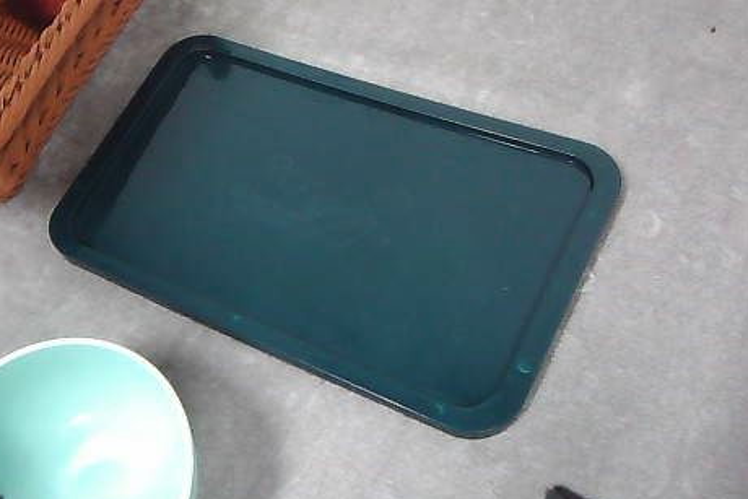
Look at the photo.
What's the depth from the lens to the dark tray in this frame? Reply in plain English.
The dark tray appears at a camera distance of 375 millimetres.
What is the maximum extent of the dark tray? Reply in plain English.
In the real world, the longest dimension of the dark tray is about 270 millimetres.
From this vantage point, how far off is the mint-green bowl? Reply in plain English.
Looking through the camera, the mint-green bowl is about 344 millimetres away.
